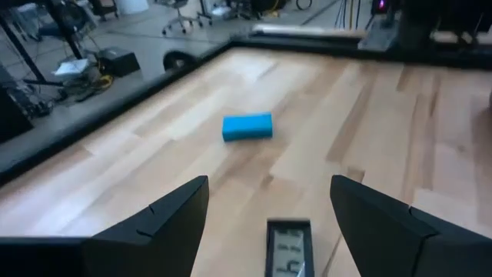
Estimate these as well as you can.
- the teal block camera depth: 30.6 cm
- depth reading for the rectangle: 18.9 cm
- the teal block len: 6.2 cm
